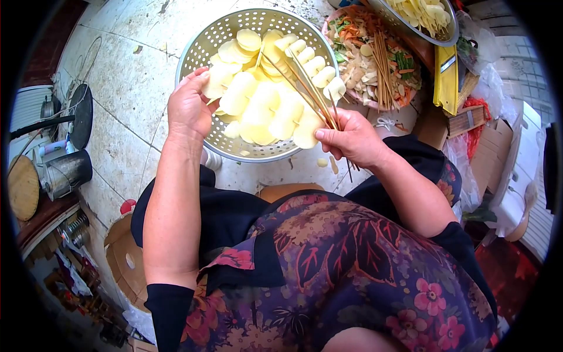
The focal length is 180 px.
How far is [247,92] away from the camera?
0.255 m

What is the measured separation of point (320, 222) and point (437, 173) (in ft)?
0.841

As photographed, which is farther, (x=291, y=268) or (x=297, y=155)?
(x=297, y=155)

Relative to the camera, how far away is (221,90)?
25.7 centimetres

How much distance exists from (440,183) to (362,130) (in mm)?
204

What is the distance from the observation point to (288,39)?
327 mm

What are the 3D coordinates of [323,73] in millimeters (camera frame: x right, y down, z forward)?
(86, -206, 346)

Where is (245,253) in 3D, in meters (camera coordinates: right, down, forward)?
(-0.048, 0.105, 0.204)

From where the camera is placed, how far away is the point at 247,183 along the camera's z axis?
28.30 inches

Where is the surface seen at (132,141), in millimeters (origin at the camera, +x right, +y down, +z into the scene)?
(-729, -132, 639)

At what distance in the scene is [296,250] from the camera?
0.633 feet

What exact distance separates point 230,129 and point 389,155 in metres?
0.334

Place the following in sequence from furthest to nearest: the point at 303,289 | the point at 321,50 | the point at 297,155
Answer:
the point at 297,155
the point at 321,50
the point at 303,289

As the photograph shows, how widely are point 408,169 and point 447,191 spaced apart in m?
0.130

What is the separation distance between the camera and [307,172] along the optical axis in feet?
2.376

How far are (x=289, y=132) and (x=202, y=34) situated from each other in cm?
27.3

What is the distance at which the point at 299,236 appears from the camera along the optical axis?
0.690 feet

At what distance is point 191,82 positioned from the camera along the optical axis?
21.4 cm

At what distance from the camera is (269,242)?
22.3 centimetres

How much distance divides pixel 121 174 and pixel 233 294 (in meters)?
0.974

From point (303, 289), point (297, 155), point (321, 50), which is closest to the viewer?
point (303, 289)
